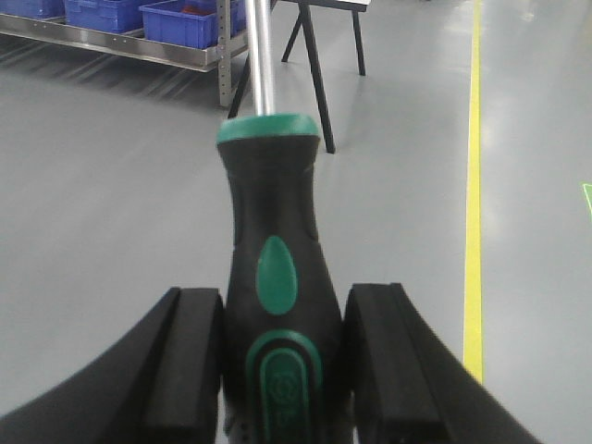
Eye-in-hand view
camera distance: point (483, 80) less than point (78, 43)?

no

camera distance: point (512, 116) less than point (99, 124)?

no

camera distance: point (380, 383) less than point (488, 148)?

yes

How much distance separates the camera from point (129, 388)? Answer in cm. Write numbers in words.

eight centimetres

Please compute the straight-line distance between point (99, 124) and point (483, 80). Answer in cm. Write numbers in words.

two hundred forty-one centimetres

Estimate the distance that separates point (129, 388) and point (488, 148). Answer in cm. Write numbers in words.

two hundred fifty-three centimetres

